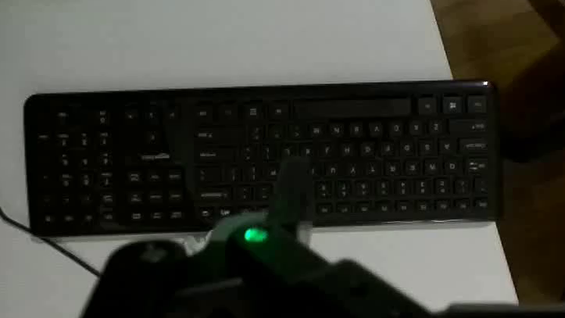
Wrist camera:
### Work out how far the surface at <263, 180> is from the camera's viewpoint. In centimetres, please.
Estimated at 55.7cm.

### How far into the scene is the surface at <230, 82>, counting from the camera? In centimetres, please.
Around 56.2cm.

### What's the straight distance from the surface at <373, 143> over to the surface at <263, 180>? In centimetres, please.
They're about 11.1cm apart.

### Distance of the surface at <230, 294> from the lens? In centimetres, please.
The depth is 11.7cm.

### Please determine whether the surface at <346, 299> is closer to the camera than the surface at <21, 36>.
Yep.

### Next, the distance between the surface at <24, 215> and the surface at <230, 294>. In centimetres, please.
roughly 55.3cm

